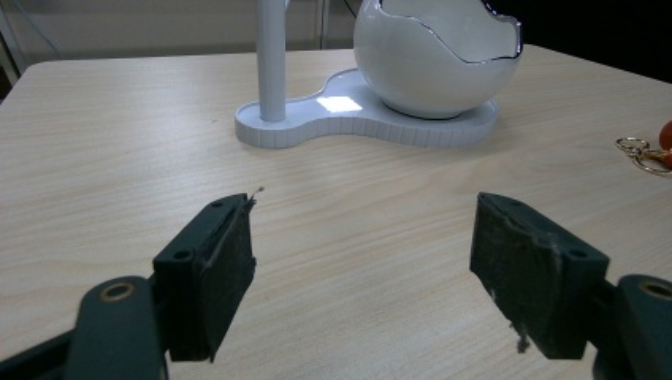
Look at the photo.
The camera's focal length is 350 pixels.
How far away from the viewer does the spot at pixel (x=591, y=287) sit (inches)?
About 2.6 in.
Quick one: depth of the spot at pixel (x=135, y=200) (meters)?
About 0.197 m.
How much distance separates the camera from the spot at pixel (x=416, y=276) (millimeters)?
About 170 mm.
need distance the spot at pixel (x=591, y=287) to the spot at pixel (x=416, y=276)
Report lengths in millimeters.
About 108 mm.
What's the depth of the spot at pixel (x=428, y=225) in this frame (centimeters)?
About 20.3 cm.
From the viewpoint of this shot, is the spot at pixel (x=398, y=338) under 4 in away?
No.
